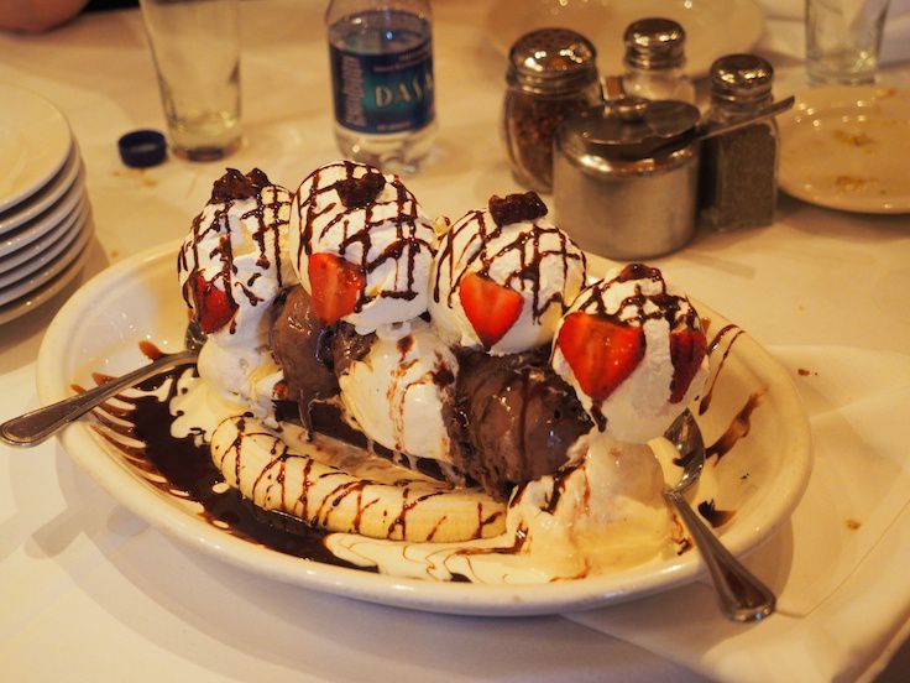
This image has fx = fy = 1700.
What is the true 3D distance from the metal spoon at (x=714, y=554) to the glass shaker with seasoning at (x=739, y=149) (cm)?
Estimated: 37.7 centimeters.
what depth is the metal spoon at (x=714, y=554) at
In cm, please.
Around 71.9 centimeters.
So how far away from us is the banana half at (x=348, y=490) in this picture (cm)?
Close to 82.2 centimeters.
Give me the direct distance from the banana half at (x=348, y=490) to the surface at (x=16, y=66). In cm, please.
approx 64.1 centimeters
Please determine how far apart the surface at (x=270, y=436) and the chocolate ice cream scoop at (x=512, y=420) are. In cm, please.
The distance is about 14.8 centimeters.
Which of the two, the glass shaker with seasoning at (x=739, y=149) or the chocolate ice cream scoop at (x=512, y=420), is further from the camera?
It's the glass shaker with seasoning.
